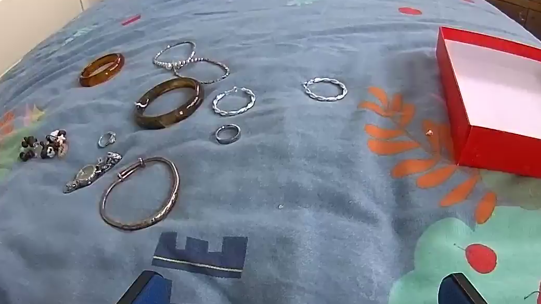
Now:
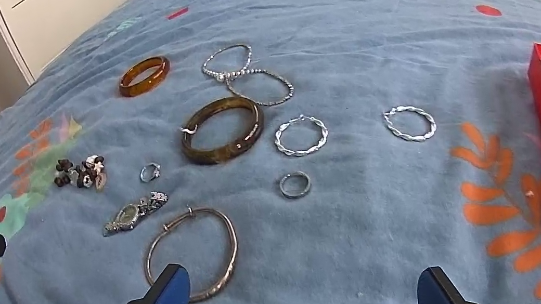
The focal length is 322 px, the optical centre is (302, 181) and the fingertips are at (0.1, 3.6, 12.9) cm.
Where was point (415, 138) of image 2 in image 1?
[328, 99]
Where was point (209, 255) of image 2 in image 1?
[155, 191]
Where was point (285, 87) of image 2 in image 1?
[223, 69]
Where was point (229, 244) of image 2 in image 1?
[172, 181]
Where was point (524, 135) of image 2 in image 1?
[428, 95]
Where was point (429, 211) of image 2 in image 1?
[337, 143]
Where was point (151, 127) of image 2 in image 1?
[108, 106]
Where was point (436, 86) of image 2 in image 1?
[351, 64]
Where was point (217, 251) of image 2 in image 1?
[163, 187]
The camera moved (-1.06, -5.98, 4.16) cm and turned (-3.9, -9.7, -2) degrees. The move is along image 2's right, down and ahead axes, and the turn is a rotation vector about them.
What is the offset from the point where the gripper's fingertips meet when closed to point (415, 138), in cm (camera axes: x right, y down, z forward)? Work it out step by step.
Match in image 1: (328, 99)
Lens distortion: small
With the camera's turn undone = (328, 99) rotated by (3.9, 9.7, 2) degrees = (389, 74)
Disparity in y = 74 - 138 = -64 px
Pixels from centre = 74 - 181 = -107 px
Depth = (focal length * move down - pixels from centre * move ahead) / disparity = (322 * (-5.98) - (-107) * 4.16) / (-64) = (-1925.56 - (-445.12)) / (-64) = -1480.44 / (-64) = 23.1 cm
Right of the camera: about 8.5 cm
Down from the camera: about -3.3 cm
Offset = (right, down, depth) - fingertips = (8.5, -3.3, 23.1) - (0.1, 3.6, 12.9) = (8.4, -6.9, 10.2) cm
Would the fingertips close on that exact spot? no
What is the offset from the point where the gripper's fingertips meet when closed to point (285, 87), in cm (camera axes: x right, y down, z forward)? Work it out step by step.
Match in image 1: (223, 69)
Lens distortion: too large to triangulate
Depth by eye: about 29.0 cm
Right of the camera: about -1.6 cm
Down from the camera: about -8.8 cm
Offset = (right, down, depth) - fingertips = (-1.6, -8.8, 29.0) - (0.1, 3.6, 12.9) = (-1.7, -12.4, 16.1) cm
Would the fingertips close on that exact spot? no
